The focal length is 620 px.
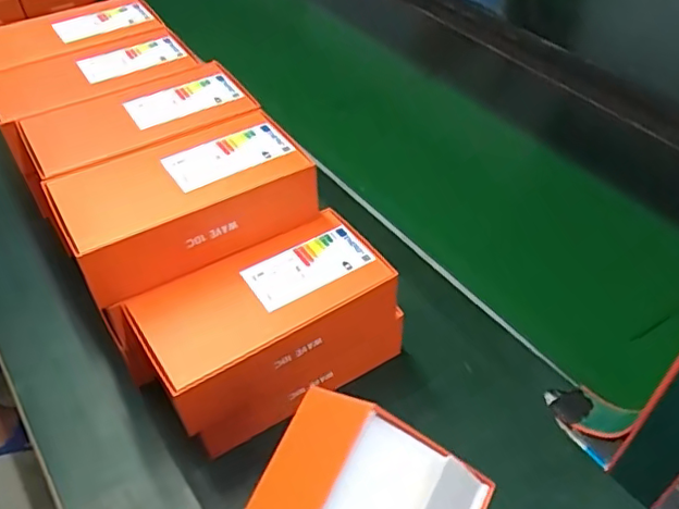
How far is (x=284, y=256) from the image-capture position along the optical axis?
1.620 feet

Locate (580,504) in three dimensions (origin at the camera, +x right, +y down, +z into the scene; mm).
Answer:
(185, 192, 470)

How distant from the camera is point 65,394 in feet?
1.760

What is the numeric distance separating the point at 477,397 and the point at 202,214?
27.2cm

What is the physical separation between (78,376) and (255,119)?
0.899 feet

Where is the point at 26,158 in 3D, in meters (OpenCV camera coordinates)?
(-0.286, -0.088, 0.571)

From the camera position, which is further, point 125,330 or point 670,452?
point 125,330

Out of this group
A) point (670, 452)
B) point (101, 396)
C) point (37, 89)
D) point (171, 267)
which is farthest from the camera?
point (37, 89)

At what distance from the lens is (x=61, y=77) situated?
62.7 cm

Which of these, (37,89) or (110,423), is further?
(37,89)

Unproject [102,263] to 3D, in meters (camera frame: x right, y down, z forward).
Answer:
(-0.167, 0.007, 0.440)

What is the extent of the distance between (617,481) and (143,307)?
0.388 metres

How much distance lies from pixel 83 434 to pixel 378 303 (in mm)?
265

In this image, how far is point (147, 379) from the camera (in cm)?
54.0

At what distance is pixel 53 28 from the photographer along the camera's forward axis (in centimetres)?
66.4

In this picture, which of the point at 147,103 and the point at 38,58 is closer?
the point at 147,103

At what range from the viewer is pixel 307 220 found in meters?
0.523

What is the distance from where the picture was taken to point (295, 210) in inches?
20.08

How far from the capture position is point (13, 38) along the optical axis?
659 mm

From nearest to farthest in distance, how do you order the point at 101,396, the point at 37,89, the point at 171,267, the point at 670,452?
the point at 670,452 < the point at 171,267 < the point at 101,396 < the point at 37,89

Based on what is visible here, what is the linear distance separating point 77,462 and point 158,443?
0.207ft

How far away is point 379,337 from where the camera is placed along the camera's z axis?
1.691ft

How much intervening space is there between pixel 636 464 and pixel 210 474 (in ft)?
1.059
